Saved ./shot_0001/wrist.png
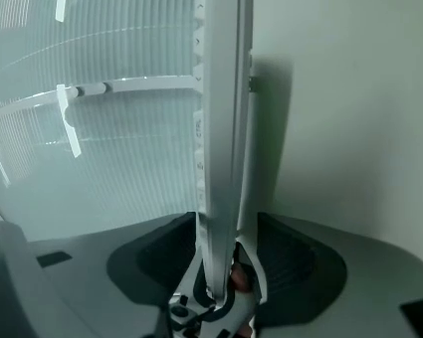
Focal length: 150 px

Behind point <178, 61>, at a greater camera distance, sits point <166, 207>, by 0.262 m.
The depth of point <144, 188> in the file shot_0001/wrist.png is 0.540 m.
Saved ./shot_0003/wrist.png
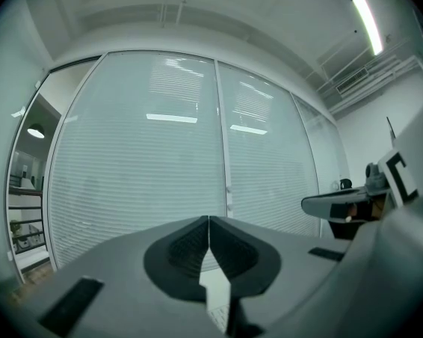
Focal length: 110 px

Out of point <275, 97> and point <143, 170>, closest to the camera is point <143, 170>.
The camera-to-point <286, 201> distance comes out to 0.627 m.
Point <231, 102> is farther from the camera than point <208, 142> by 0.084 m.
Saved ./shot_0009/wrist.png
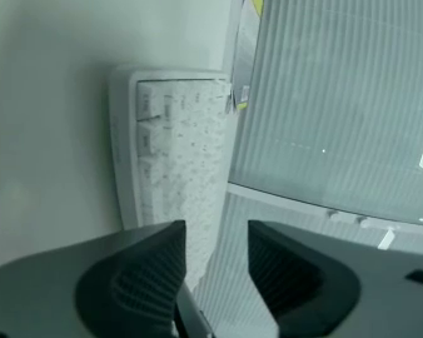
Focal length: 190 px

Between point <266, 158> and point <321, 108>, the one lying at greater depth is point <266, 158>.
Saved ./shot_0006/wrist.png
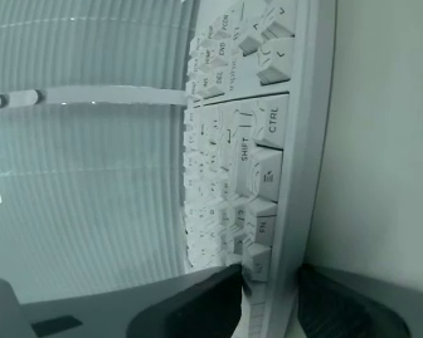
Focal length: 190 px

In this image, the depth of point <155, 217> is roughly 0.477 m.
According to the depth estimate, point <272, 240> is 0.084 m from the camera.
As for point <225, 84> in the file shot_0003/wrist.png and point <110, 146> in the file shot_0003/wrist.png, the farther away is point <225, 84> in the file shot_0003/wrist.png.
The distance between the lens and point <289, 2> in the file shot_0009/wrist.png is 0.302 m.
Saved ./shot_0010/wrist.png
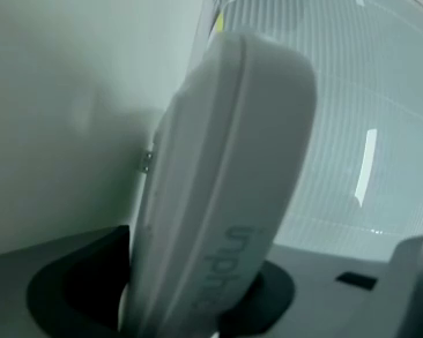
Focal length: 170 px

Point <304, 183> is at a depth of 0.417 m.
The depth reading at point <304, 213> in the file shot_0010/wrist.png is 0.430 m.
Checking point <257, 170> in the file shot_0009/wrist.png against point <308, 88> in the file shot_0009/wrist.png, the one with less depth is point <308, 88> in the file shot_0009/wrist.png.
